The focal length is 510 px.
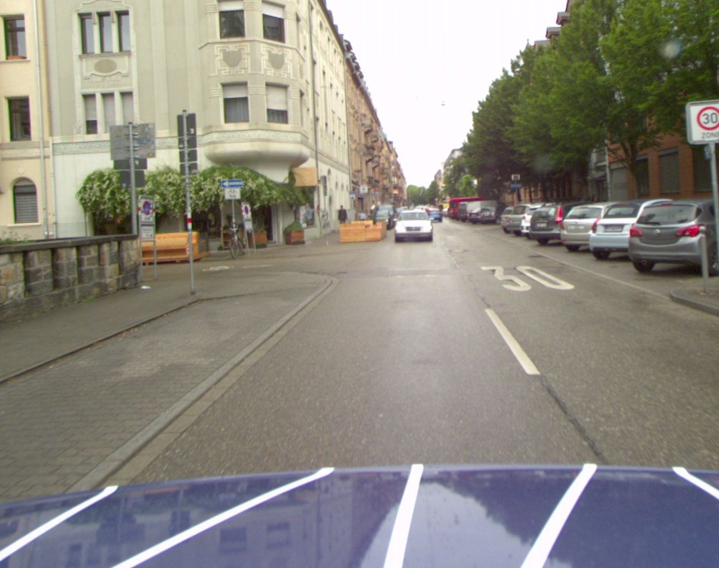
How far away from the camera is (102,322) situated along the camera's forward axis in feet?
27.9

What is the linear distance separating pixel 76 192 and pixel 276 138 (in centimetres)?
929

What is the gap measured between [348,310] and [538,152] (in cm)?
2885

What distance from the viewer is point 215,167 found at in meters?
22.9

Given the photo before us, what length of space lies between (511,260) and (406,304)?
22.4 ft

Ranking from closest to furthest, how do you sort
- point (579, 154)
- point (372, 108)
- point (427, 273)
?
point (427, 273)
point (579, 154)
point (372, 108)

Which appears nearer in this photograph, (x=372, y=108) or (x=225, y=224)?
(x=225, y=224)

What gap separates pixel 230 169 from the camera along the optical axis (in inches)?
887

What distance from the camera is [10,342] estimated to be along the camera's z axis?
7.57 m

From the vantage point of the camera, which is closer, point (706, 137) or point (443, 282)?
point (706, 137)

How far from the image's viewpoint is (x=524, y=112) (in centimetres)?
3217

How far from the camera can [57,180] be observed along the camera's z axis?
24045 millimetres

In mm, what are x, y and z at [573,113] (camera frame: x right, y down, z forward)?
(10350, -8095, 22505)

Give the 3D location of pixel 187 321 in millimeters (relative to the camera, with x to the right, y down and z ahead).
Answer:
(-2664, 530, 8729)

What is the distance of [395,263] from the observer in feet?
50.0

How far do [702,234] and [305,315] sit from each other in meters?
6.22

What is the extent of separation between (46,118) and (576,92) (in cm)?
2406

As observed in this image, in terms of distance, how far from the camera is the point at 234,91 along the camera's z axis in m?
21.9

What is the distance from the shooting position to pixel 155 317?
874 cm

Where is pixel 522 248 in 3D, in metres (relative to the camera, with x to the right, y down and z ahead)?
(5.96, -1.29, 17.76)

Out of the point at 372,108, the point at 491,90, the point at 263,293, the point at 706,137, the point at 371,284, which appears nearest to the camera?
the point at 706,137

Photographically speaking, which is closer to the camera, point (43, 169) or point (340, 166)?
point (43, 169)

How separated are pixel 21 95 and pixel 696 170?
31976 millimetres
